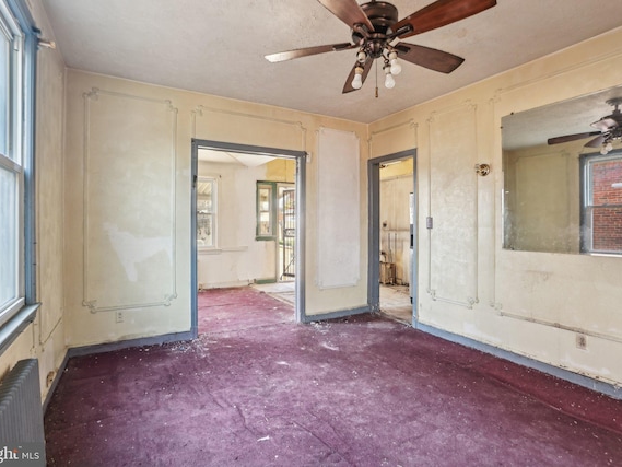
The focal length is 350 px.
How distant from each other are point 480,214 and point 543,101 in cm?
110

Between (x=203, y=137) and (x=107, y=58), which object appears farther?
(x=203, y=137)

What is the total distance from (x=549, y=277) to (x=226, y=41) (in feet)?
10.6

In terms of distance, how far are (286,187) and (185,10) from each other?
207 inches

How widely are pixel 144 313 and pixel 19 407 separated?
2179mm

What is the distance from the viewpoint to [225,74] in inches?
130

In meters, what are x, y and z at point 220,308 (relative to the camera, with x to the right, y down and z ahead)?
(-1.31, 1.09, 5.09)

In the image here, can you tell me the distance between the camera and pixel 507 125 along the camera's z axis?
3.17 m

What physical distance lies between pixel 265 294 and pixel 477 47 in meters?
4.69

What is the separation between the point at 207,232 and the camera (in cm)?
681

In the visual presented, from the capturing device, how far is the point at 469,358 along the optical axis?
10.6ft

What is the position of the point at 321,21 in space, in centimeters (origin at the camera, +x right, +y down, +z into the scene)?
(8, -147, 243)

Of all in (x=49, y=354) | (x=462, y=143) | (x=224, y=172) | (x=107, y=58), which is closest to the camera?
(x=49, y=354)

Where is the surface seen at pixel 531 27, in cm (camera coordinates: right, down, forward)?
(158, -147, 247)

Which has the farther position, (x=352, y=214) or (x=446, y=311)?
(x=352, y=214)

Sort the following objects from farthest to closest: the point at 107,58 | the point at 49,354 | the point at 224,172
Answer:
the point at 224,172 → the point at 107,58 → the point at 49,354

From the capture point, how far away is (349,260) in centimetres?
476

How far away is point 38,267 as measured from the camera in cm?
227

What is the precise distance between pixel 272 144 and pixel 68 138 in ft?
6.61

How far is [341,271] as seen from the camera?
4699mm

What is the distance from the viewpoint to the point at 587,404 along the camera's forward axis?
7.80 ft

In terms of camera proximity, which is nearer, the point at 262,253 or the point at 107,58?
the point at 107,58

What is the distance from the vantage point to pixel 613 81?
8.18 feet
